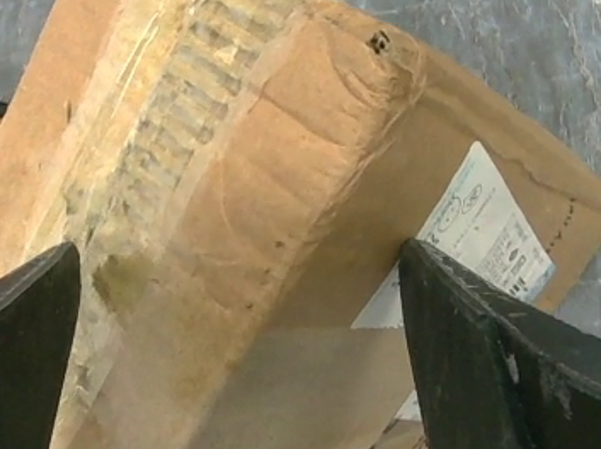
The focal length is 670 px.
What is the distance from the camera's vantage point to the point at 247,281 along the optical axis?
0.426 feet

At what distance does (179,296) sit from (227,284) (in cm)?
1.3

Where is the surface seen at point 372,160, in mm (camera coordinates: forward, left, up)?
(119, -12, 11)

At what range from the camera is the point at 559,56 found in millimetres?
317

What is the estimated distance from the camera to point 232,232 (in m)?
0.133

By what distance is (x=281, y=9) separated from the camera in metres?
0.130

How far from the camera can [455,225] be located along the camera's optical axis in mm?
160

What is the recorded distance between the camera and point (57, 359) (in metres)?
0.130

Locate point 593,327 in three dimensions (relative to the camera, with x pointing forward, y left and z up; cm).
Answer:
(30.2, -12.6, -4.4)

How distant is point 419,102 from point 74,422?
0.102 m

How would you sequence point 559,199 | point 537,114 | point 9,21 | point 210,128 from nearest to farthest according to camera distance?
1. point 210,128
2. point 559,199
3. point 537,114
4. point 9,21

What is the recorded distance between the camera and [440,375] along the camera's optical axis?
0.126 m

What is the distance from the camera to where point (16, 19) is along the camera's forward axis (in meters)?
0.532

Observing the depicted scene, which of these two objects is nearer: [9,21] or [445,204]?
[445,204]

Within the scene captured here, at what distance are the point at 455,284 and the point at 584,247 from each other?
0.594 feet

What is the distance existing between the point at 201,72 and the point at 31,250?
6.6 centimetres

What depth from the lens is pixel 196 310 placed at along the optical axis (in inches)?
5.34

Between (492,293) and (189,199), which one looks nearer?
(492,293)

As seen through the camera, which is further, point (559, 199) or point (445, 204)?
point (559, 199)

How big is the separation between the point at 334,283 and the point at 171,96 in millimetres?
54

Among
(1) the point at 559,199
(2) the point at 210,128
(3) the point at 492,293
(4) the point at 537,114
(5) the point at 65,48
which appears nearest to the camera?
(3) the point at 492,293

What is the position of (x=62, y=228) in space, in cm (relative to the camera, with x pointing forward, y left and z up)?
(16.0, 5.9, -0.1)

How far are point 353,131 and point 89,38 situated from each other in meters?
0.076
